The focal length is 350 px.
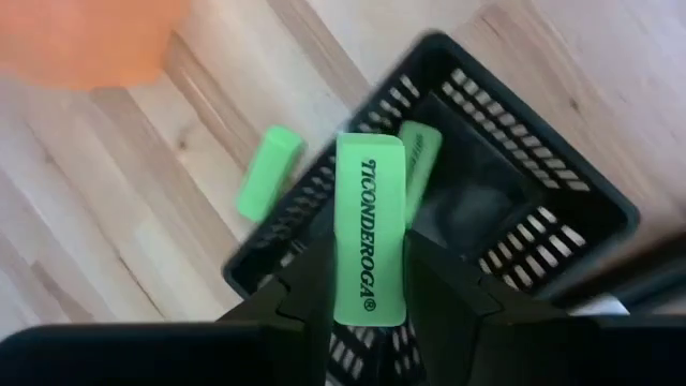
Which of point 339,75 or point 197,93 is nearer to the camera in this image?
point 339,75

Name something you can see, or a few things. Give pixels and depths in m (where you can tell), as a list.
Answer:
- bright green eraser [369,214]: 0.101 m
- black mesh basket [504,204]

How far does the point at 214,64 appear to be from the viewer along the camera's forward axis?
0.721ft

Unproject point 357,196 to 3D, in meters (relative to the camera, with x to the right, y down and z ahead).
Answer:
(0.005, 0.002, 0.102)

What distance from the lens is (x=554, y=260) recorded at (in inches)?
5.98

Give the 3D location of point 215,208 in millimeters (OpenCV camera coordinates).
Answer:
(-86, 12, 240)

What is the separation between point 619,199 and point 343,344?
0.151 metres

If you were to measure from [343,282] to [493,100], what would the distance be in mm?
104

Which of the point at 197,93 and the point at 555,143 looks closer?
the point at 555,143

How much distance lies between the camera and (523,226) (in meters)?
0.184

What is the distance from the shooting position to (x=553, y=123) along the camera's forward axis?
182mm

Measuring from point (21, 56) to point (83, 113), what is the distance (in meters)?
0.060

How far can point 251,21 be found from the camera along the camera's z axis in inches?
8.24

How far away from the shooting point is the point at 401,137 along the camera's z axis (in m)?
0.189

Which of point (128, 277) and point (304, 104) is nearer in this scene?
point (304, 104)

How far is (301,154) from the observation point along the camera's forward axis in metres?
0.218

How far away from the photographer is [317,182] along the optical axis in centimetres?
17.7

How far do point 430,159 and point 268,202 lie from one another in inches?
3.96
